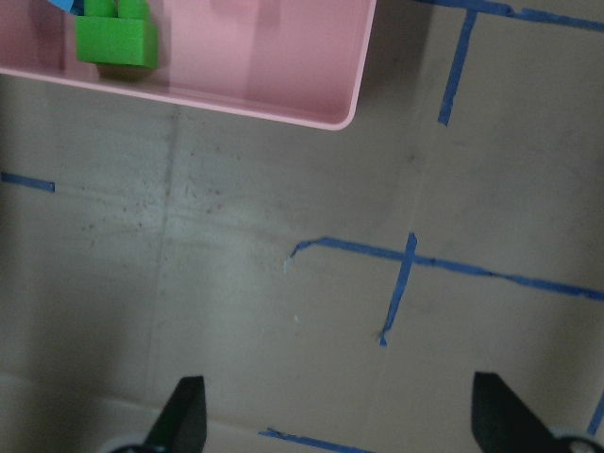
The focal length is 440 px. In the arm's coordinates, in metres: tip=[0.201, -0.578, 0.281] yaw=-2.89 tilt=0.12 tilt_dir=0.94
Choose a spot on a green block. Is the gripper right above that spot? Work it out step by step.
Green block: pixel (106, 40)
Where the gripper would land: (343, 236)
Gap right in the picture ≈ -0.209 m
Gap up in the picture ≈ 0.185 m
Picture right, in the arm's axes = (cos(yaw), sin(yaw)) = (cos(-2.89), sin(-2.89)) = (-0.969, -0.249)
Picture up, in the arm's axes = (-sin(yaw), cos(yaw)) = (0.249, -0.969)
Move = gap right · picture right + gap up · picture up = -0.209 · (-0.969, -0.249) + 0.185 · (0.249, -0.969) = (0.249, -0.127) m
Target = tip + move = (0.201, -0.578) + (0.249, -0.127) = (0.450, -0.705) m
Distance to move = √(0.249² + (-0.127)²) = 0.280 m
Lined up (within 0.02 m)? 0.280 ≥ 0.02, so no
